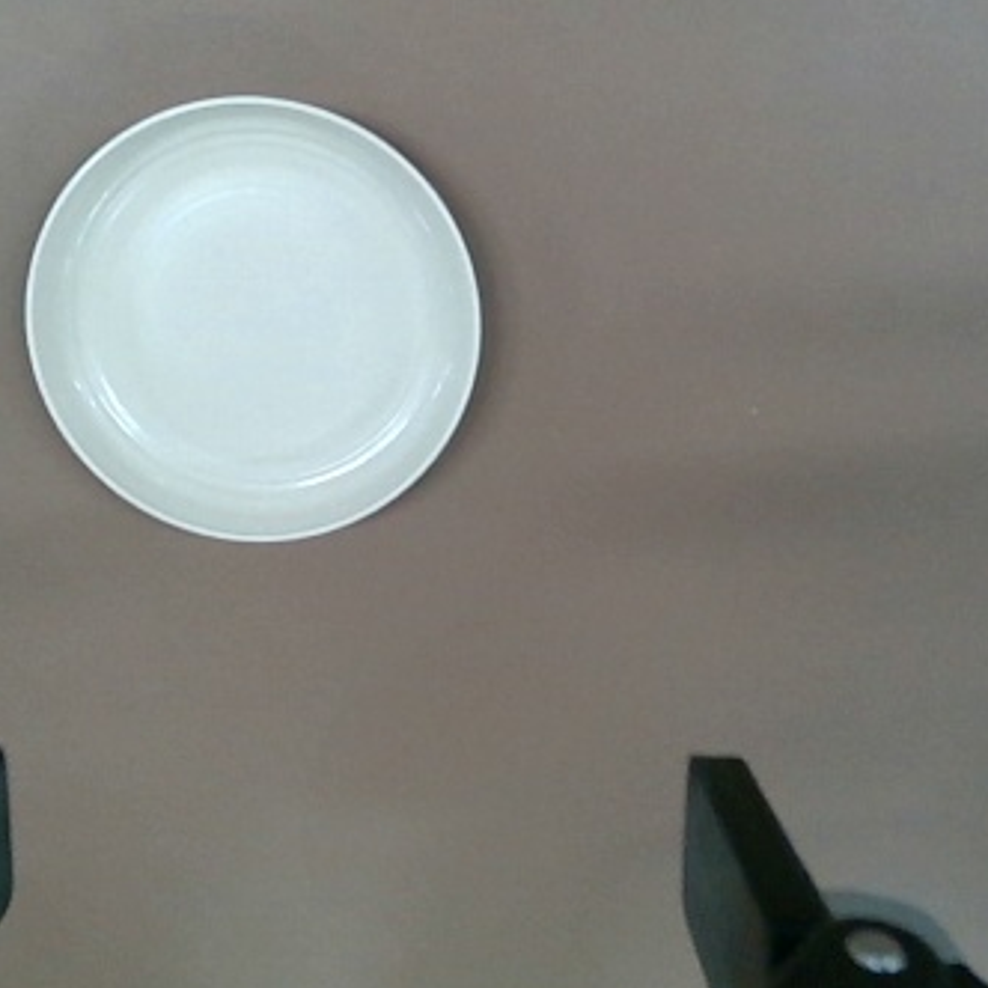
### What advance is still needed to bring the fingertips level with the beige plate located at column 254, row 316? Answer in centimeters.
36.3cm

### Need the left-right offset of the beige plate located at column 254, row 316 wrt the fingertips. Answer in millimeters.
Left: 66mm

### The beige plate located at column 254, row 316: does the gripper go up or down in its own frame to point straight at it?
Up

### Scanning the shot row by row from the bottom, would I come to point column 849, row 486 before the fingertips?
No

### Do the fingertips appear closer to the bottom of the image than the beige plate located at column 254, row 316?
Yes

